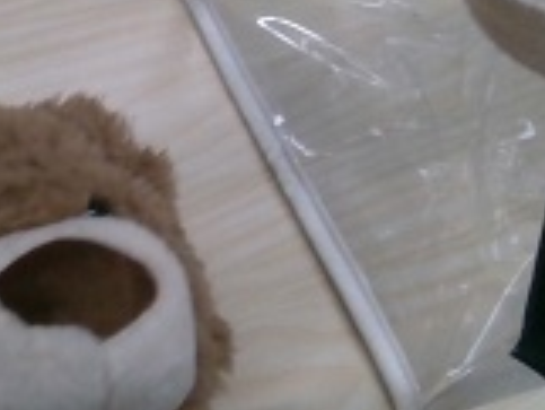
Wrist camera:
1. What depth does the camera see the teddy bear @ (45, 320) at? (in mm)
120 mm
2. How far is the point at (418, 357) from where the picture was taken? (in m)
0.293 m
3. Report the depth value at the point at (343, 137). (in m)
0.325 m
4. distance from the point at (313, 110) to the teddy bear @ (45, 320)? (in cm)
22.2 cm
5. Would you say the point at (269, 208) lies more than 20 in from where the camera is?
nope
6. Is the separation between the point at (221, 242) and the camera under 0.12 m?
nope
